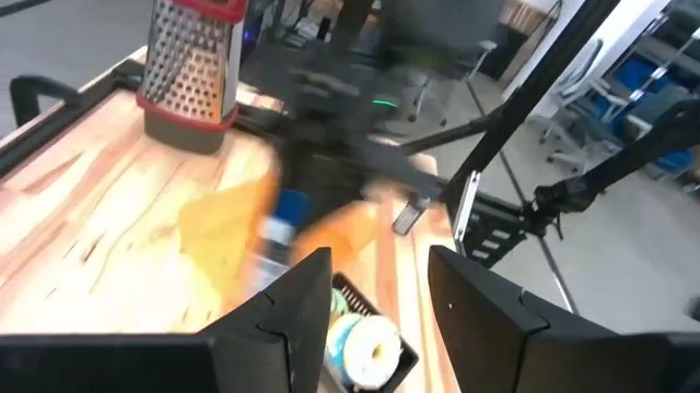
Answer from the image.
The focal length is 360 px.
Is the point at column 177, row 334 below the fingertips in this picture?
yes

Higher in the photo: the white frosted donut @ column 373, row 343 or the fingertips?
the fingertips

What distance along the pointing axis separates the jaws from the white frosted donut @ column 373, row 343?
23.4 cm

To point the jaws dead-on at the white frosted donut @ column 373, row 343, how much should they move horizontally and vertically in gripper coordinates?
1.4 cm to the right / 24.4 cm down

